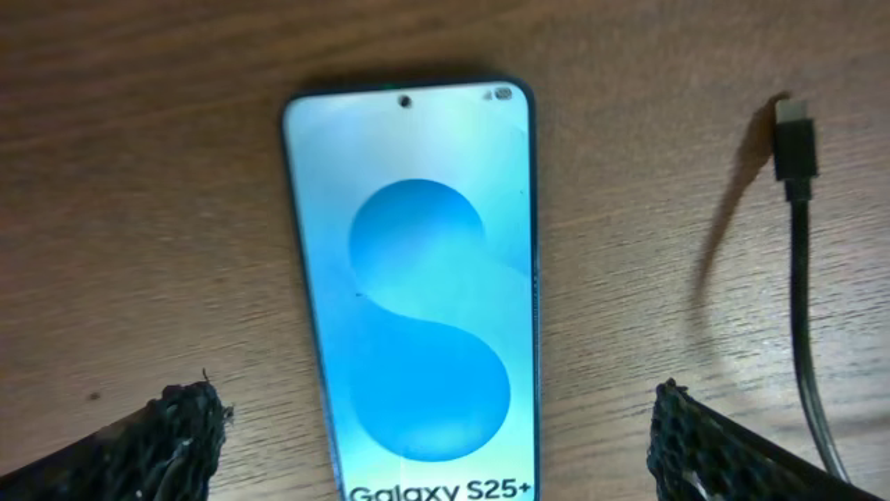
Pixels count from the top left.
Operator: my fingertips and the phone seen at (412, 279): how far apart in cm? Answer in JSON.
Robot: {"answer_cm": 5.7}
